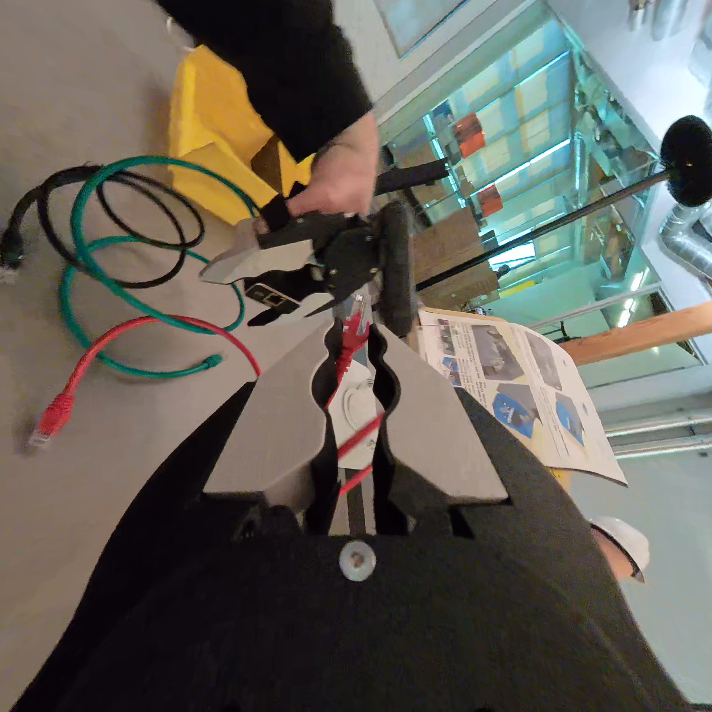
I need to know which is nearer the camera, the spot at pixel <702, 675> or the spot at pixel <383, 262>.
Answer:
spot at pixel <383, 262>
I need to know which is nearer the camera, the spot at pixel <652, 55> or the spot at pixel <61, 111>.
Answer:
spot at pixel <61, 111>
I need to know which is nearer the camera, the spot at pixel <273, 425> or the spot at pixel <517, 354>.
Answer:
spot at pixel <273, 425>
What's the camera depth reading for the spot at pixel <5, 411>? [centimetres] Number only.
Answer:
22
Could you work out the distance between the spot at pixel <61, 111> and the spot at pixel <652, 55>? [centimetres] Number only.
Answer:
446
